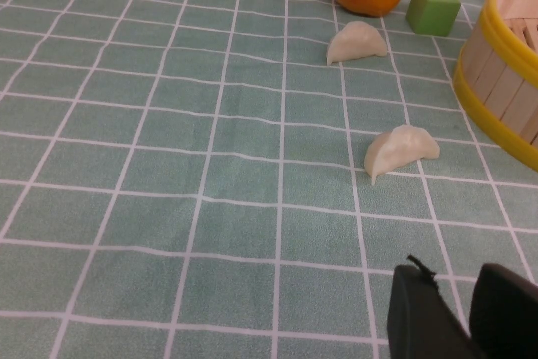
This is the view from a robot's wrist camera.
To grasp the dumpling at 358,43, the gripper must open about 1.2 in.
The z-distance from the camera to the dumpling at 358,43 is 15.5 in.
